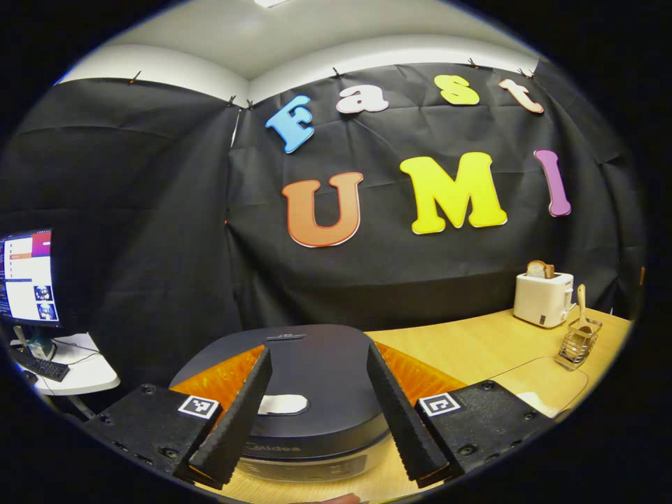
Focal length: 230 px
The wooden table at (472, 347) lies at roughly 0.419 m from the camera.
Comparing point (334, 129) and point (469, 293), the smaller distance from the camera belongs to point (469, 293).
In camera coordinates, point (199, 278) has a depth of 0.704 m.
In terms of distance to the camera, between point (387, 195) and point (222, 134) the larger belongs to point (222, 134).
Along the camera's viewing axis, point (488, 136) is 0.536 m out.
